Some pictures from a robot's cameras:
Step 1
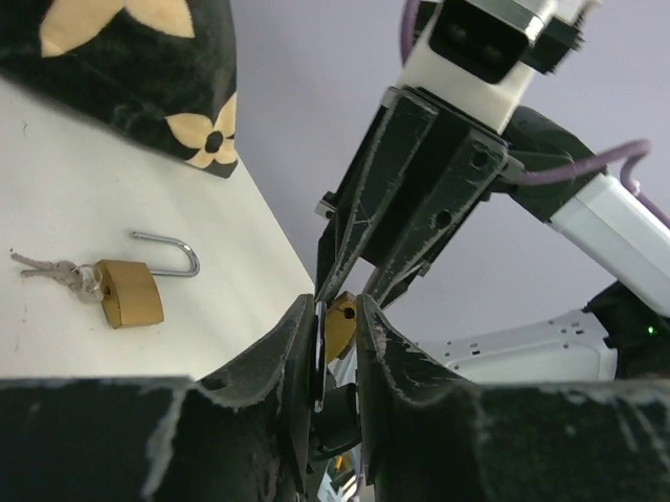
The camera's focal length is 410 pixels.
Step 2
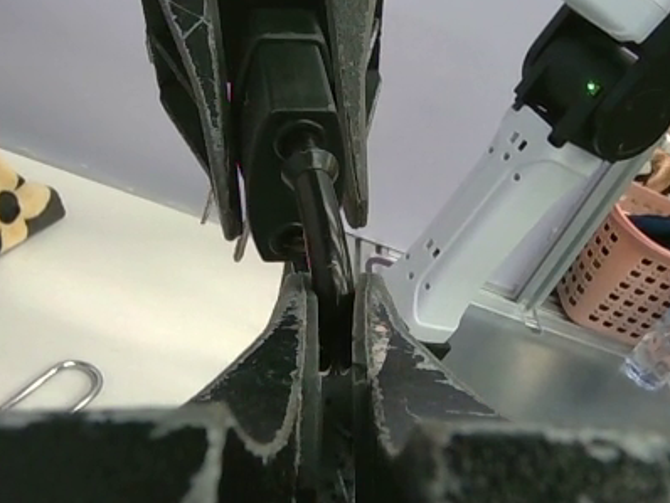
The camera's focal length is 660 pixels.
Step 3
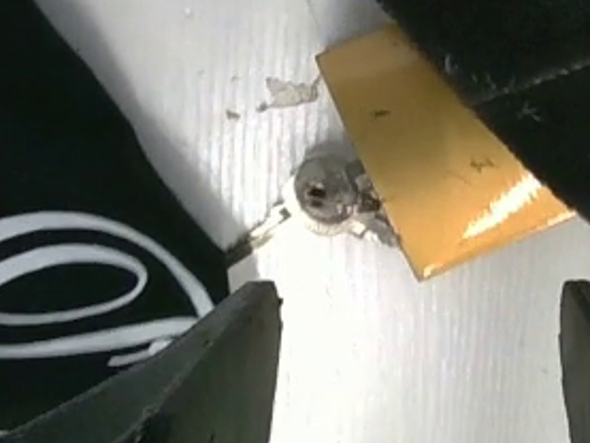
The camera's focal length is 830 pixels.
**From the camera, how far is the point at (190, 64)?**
approx. 228 mm

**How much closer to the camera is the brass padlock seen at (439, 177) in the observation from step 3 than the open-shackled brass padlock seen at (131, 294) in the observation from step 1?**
112 mm

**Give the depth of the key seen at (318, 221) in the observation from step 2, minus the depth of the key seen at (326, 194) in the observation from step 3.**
-85 mm

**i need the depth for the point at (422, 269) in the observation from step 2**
approx. 514 mm

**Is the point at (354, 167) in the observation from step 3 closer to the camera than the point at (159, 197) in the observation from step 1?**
yes

